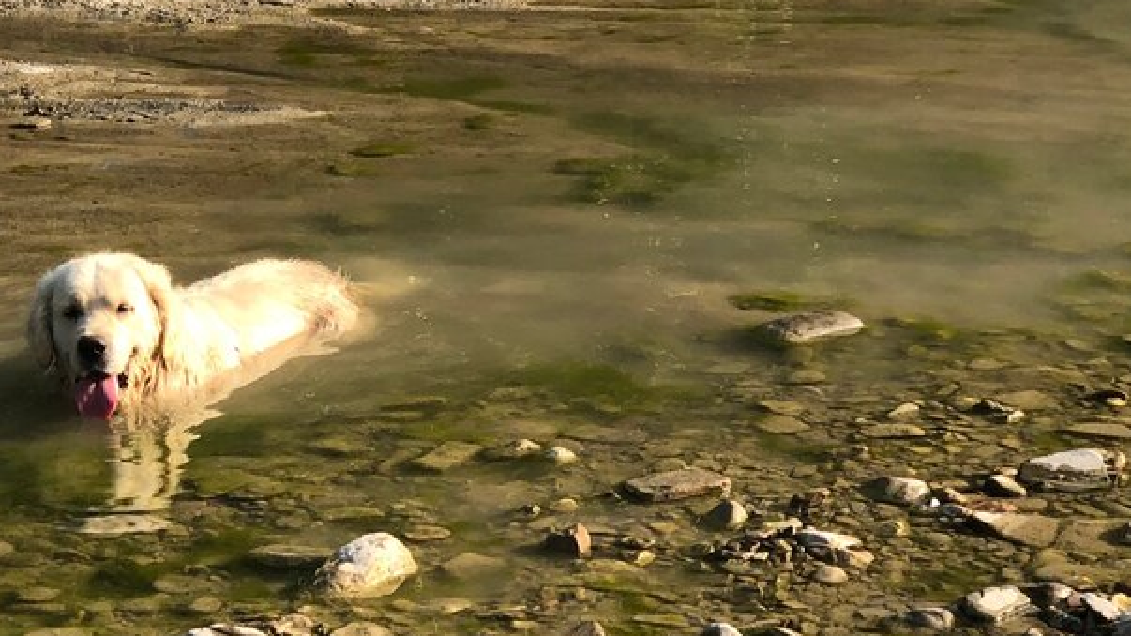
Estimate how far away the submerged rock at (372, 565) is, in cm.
614.8
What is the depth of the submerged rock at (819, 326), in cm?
781.6
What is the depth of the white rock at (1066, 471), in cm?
669.5
